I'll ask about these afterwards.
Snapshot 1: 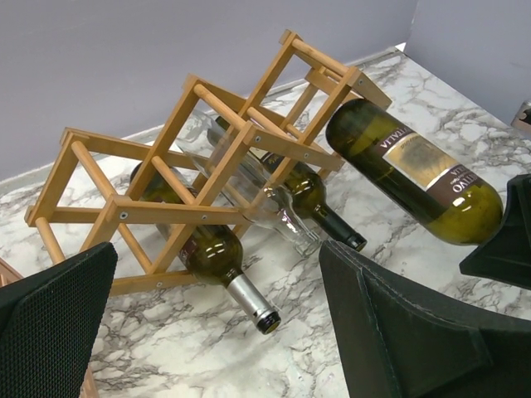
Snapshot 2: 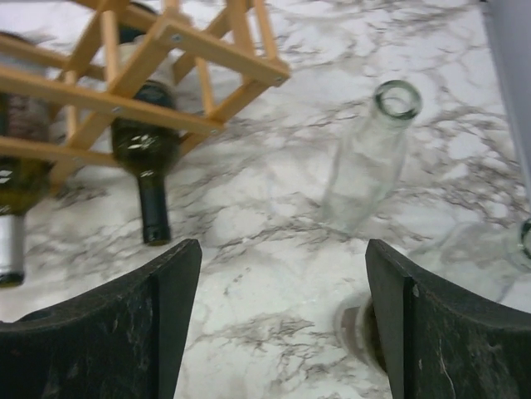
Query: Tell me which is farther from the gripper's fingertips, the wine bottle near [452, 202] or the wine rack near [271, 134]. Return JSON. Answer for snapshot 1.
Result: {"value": "wine bottle"}
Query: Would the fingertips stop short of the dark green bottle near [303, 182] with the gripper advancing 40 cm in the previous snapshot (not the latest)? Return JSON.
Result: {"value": false}
